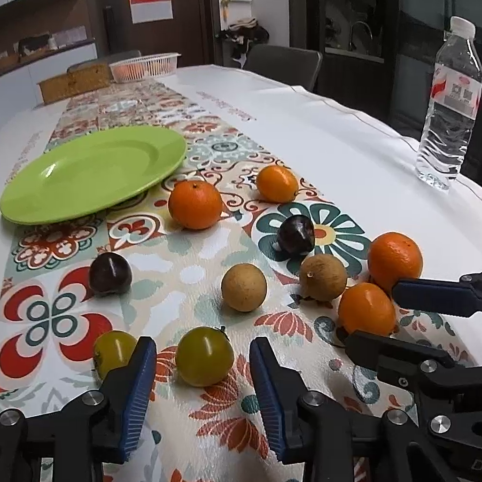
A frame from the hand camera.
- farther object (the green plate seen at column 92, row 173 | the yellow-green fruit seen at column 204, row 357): green plate
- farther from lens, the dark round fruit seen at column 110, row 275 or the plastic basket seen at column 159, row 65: plastic basket
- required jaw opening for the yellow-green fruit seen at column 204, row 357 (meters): 0.027
